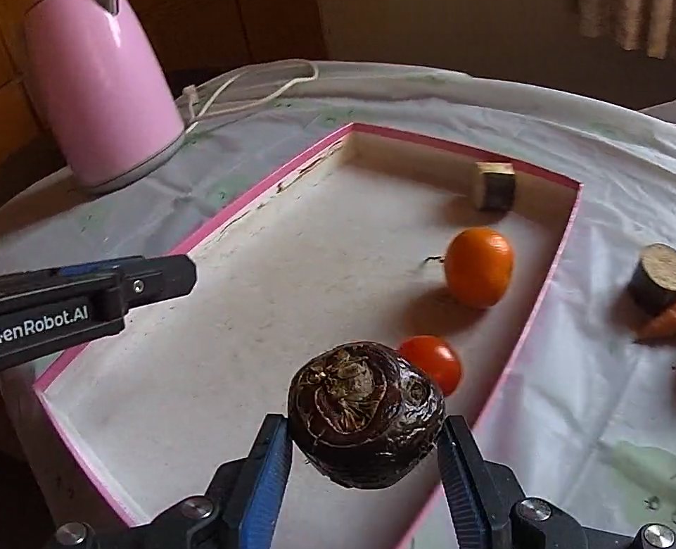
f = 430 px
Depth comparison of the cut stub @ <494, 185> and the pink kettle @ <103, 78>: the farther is the pink kettle.
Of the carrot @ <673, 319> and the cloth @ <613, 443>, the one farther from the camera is the carrot.
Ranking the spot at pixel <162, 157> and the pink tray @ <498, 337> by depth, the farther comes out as the spot at pixel <162, 157>.
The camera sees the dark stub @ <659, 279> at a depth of 185 millimetres.
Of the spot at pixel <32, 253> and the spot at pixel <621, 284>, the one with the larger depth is the spot at pixel <32, 253>.
